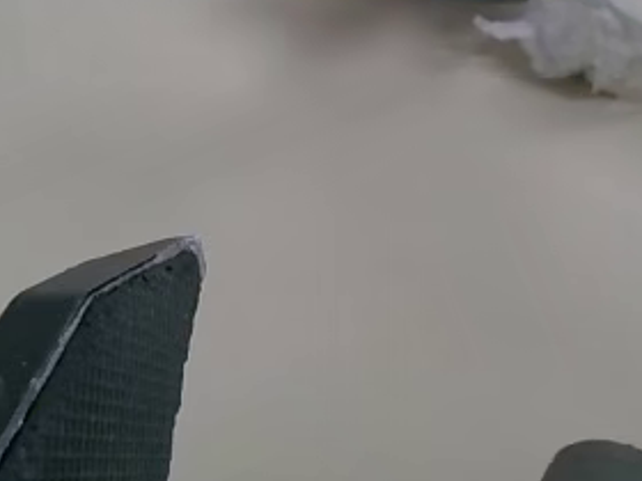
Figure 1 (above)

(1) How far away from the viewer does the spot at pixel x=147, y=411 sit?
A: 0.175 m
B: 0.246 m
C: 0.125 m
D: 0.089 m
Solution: D
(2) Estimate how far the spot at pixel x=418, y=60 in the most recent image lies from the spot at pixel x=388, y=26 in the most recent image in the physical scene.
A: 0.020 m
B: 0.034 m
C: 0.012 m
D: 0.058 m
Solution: B
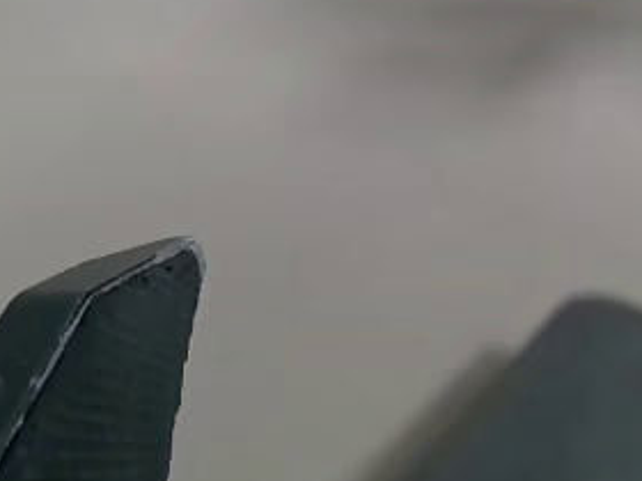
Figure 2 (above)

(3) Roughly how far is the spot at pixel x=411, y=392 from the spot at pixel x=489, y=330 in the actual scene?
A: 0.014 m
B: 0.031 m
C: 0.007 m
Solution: B
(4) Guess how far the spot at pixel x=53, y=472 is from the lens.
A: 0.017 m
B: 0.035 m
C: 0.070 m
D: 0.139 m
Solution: C
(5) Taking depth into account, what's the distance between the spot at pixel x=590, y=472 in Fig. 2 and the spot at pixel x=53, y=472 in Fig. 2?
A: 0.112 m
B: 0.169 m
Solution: B
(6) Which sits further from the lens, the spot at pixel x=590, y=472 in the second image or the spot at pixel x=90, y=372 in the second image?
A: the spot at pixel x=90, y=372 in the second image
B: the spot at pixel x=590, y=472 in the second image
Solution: B
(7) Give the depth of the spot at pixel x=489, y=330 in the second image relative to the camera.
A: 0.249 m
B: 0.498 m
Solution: A
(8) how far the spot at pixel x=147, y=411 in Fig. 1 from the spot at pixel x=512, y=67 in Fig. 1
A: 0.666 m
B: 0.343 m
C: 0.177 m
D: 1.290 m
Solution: B
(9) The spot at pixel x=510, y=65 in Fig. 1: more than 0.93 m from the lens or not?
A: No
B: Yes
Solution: A
